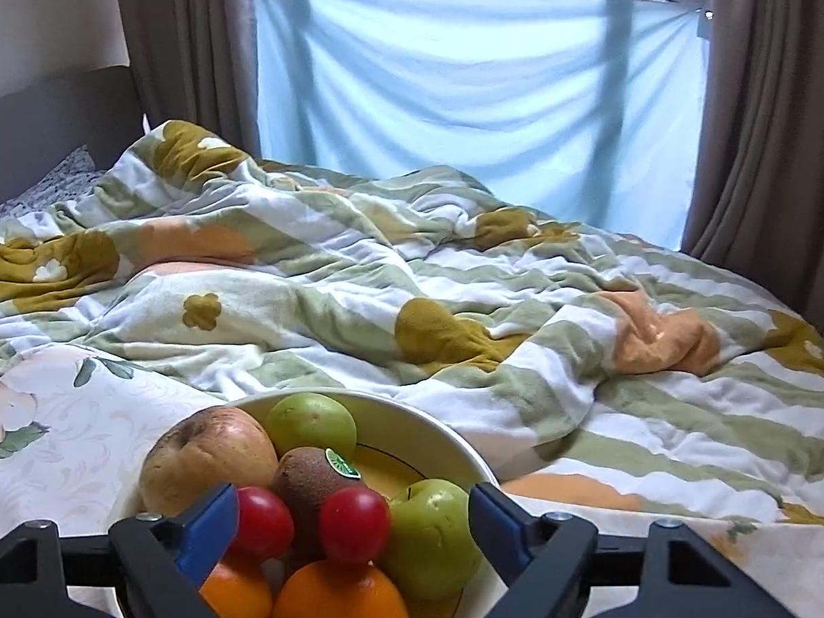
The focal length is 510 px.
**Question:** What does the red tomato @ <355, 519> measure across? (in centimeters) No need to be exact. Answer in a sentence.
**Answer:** The span of the red tomato @ <355, 519> from edge to edge is 3 cm.

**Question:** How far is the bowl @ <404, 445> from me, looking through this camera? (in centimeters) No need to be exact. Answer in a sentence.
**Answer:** From the lens, the bowl @ <404, 445> is about 28 cm away.

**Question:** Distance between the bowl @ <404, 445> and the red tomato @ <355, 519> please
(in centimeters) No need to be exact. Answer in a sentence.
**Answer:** The direct distance between the bowl @ <404, 445> and the red tomato @ <355, 519> works out to 10 cm.

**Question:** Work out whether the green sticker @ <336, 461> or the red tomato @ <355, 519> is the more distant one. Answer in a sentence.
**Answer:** Of the green sticker @ <336, 461> and the red tomato @ <355, 519>, the camera is farther from the green sticker.

